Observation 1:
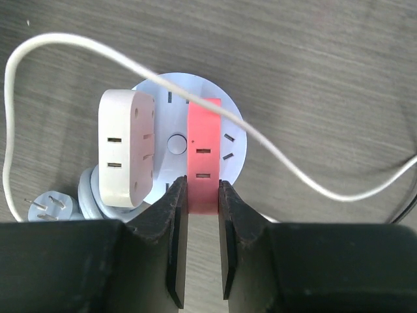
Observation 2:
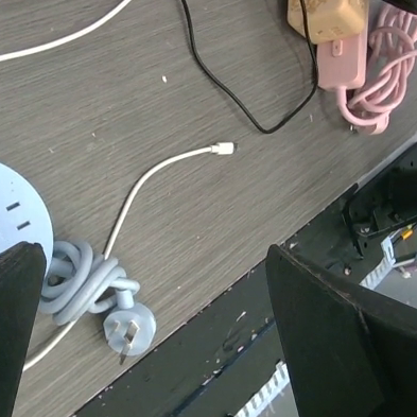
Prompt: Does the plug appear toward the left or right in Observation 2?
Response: left

